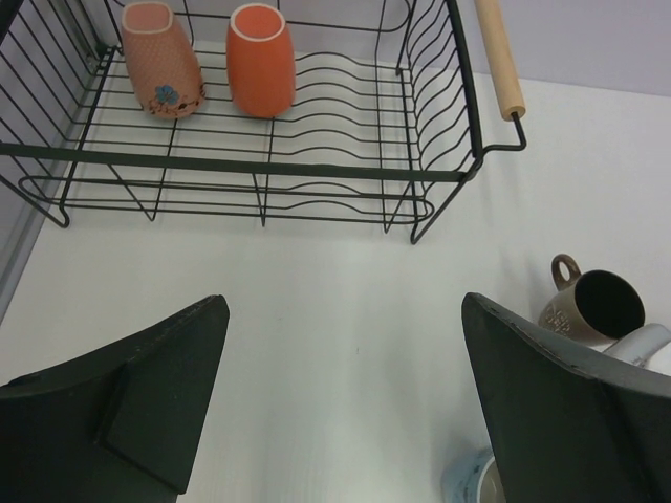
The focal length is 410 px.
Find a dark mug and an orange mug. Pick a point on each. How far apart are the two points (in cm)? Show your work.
Dark mug: at (598, 308), depth ≈ 40.5 cm
Orange mug: at (259, 47), depth ≈ 42.3 cm
Difference across the image ≈ 43.5 cm
Depth difference = 42.3 - 40.5 = 1.8 cm
Total distance = √(difference across the image² + depth difference²) = √(43.5² + 1.8²) = 43.5 cm
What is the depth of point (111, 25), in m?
0.54
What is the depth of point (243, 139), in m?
0.51
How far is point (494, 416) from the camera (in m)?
0.12
